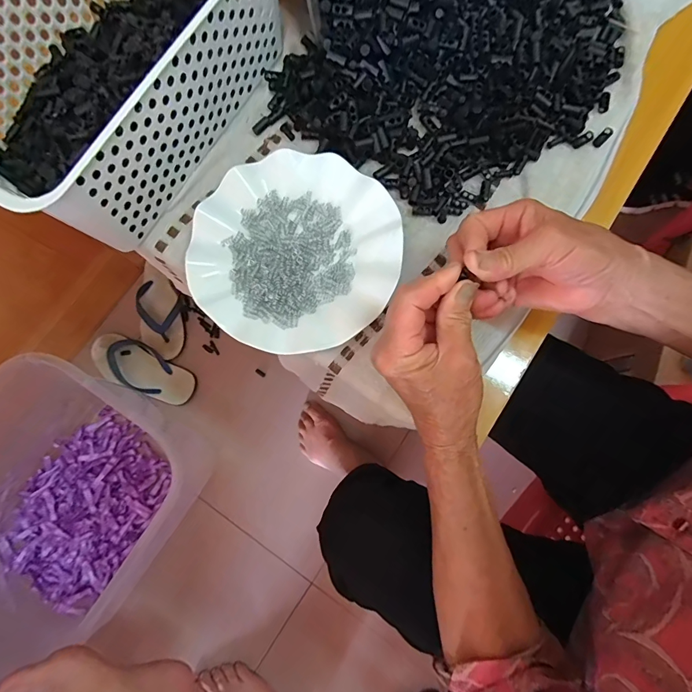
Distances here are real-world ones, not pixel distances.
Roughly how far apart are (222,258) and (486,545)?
1.050 ft

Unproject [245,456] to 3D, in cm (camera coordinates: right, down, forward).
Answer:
(-20.7, 22.7, 81.5)

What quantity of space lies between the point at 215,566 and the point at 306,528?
0.185m

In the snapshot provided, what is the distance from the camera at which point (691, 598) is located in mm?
245

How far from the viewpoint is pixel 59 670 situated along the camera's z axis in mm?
465

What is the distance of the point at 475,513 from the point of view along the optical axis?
0.972 feet

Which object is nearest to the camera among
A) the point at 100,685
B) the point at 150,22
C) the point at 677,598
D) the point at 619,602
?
the point at 677,598

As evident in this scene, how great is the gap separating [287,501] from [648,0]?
2.925ft

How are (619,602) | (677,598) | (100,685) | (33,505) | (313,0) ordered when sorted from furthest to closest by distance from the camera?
(33,505) → (100,685) → (313,0) → (619,602) → (677,598)

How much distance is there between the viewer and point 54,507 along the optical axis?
75.0 centimetres

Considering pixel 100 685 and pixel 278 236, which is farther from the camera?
pixel 100 685

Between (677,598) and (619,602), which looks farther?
(619,602)

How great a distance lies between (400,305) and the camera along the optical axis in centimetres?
27.5

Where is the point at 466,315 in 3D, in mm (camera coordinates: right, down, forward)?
(85, -22, 281)

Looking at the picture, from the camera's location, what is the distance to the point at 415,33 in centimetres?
35.7

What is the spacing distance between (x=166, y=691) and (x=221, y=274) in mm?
546

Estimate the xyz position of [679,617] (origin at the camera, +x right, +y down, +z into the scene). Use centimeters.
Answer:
(19.6, 15.9, 23.3)

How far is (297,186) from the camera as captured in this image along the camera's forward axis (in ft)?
1.218

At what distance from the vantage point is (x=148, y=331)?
2.727 ft

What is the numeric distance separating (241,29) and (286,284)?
0.215m

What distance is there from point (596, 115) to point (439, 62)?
16.1 cm

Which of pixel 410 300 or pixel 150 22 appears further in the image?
pixel 150 22

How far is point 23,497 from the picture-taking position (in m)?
0.769
